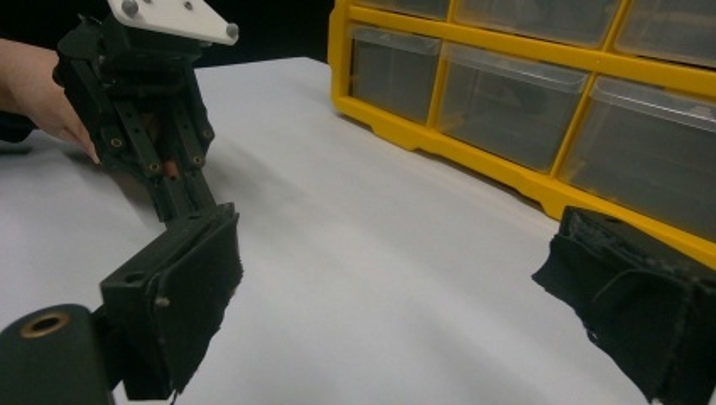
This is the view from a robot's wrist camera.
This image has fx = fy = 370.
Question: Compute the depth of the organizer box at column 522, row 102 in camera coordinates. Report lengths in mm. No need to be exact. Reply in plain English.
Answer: Estimated at 286 mm.

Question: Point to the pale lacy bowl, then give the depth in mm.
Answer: I'd need a view that shows the pale lacy bowl, and this one doesn't.

